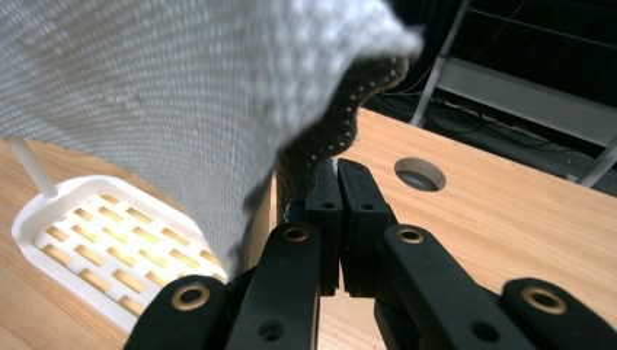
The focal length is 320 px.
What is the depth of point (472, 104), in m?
1.712
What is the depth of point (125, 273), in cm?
17.9
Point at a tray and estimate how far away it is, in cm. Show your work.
Location: (109, 241)
Edges: (84, 300), (156, 199)
Size in the image = √((156 - 84)² + (300 - 199)²) = 124 px
Real size ≈ 6.9 cm
Distance = focal length · real size / size in the image = 320 · 6.9 / 124 = 17.8 cm
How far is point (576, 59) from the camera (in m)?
1.370
